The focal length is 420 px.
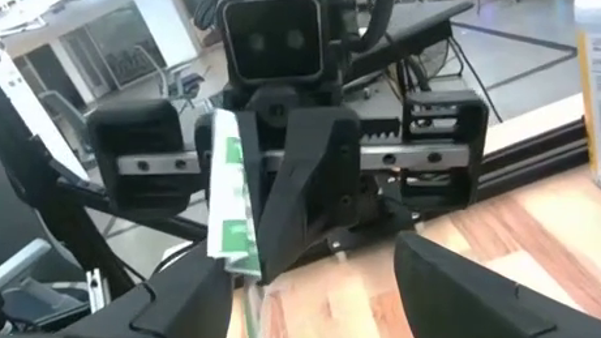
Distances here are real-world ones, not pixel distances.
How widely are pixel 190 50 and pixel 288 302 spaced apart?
4635mm

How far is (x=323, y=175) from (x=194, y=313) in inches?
4.77

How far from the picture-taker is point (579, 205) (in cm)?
49.1

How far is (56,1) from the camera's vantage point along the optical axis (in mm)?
4136

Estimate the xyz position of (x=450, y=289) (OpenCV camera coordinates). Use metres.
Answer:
(0.028, 0.022, 0.080)

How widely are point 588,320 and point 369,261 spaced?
481 millimetres

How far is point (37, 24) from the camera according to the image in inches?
162.01

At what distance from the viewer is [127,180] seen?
0.22 metres

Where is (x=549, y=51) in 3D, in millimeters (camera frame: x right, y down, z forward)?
(1759, -830, 3101)

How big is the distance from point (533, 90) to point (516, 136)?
2366 millimetres

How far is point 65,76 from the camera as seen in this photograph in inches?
169.25

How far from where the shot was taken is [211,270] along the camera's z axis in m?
0.08

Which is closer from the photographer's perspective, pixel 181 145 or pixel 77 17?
pixel 181 145

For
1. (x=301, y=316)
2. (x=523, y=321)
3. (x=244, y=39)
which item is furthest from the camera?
(x=301, y=316)

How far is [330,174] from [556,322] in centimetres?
12.8

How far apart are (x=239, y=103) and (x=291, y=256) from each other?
0.295 feet

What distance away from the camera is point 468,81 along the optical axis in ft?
10.39

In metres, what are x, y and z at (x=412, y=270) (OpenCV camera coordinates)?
(0.025, 0.023, 0.096)

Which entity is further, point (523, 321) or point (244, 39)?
point (244, 39)

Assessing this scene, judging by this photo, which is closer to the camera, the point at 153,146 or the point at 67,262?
the point at 153,146

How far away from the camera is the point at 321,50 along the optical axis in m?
0.20

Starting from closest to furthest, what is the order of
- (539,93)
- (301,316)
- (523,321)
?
(523,321), (301,316), (539,93)

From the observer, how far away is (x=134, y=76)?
15.036 ft
